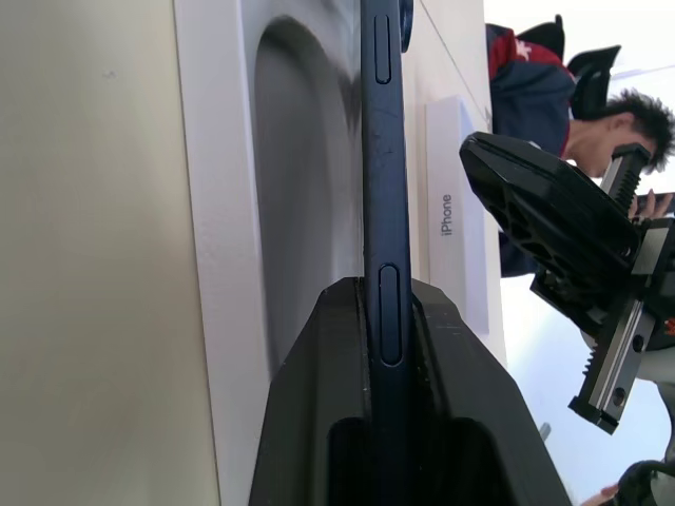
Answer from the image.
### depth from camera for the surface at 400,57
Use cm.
That's 9.5 centimetres.

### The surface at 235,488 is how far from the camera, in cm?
About 10.4 centimetres from the camera.

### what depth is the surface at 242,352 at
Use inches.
Its depth is about 4.0 inches.

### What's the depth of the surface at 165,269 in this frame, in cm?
Depth: 9.5 centimetres.

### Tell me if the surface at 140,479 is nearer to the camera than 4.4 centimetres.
nope

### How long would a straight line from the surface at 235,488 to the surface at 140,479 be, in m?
It comes to 0.026 metres.

